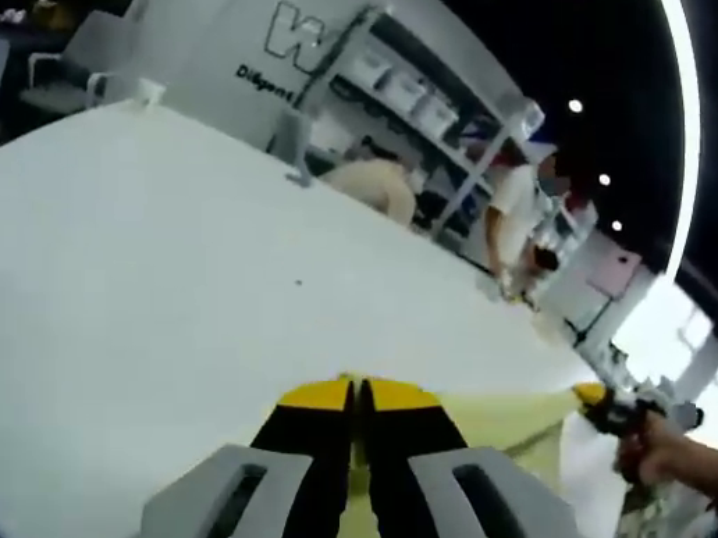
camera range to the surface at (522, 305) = 1.42m
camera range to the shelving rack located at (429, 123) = 2.00m
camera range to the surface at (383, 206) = 1.46m
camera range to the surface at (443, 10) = 1.88m
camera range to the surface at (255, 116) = 2.12m
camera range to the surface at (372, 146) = 2.58m
